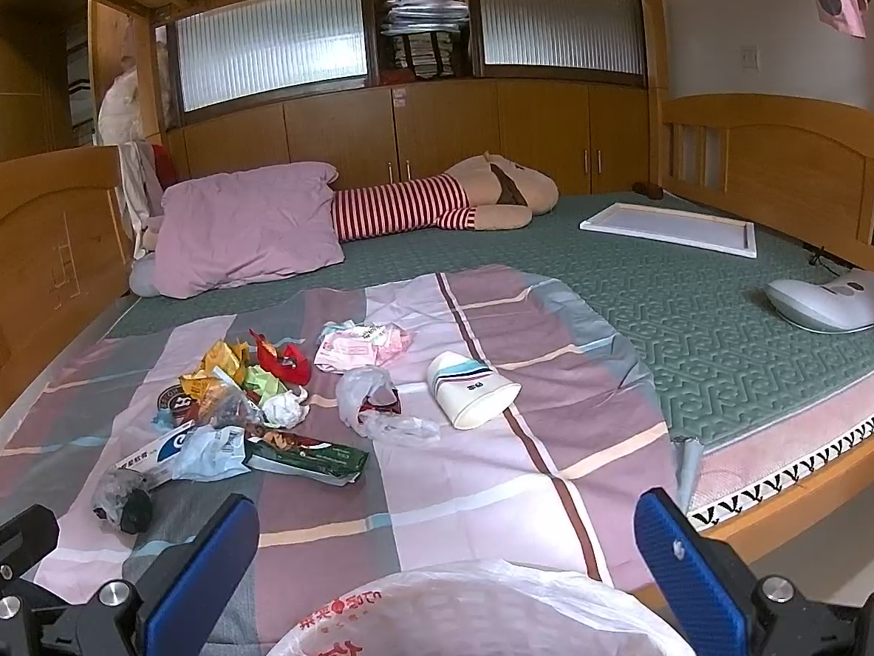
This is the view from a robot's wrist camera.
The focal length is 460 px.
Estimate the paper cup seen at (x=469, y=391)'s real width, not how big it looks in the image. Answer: That'd be about 9.5 cm.
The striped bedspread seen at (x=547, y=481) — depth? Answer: Depth: 39.1 cm.
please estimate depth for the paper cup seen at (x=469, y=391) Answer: 47.7 cm or so.
